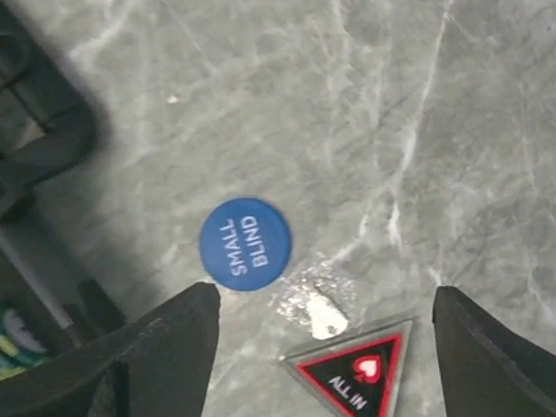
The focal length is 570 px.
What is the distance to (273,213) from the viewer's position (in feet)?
0.98

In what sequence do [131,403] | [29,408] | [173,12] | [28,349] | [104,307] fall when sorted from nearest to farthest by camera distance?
[29,408] < [131,403] < [28,349] < [104,307] < [173,12]

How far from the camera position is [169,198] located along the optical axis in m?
0.32

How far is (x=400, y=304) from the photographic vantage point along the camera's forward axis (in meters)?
0.28

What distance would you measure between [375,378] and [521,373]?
206 mm

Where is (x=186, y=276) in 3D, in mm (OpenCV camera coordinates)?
(-48, 36, 314)

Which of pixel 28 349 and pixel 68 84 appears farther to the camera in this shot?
pixel 68 84

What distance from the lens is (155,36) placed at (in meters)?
0.32

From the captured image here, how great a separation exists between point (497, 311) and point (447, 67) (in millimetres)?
126

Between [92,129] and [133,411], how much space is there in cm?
24.7

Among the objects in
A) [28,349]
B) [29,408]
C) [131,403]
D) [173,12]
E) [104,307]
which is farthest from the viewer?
[173,12]

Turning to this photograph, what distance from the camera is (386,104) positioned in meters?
0.29

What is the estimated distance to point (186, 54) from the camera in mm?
318

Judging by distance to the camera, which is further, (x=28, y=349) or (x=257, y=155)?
(x=257, y=155)

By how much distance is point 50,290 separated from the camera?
277 mm

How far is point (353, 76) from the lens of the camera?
0.968 ft

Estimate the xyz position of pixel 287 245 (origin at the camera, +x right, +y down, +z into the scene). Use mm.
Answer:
(6, 19, 298)

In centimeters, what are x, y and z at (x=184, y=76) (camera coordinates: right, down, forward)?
(-5.0, -7.1, 31.8)

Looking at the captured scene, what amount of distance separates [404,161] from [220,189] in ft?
0.32

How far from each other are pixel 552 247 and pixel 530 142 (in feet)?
0.17

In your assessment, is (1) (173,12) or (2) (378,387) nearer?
(2) (378,387)

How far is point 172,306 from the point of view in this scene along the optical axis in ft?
0.41

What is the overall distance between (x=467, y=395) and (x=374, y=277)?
7.42 inches
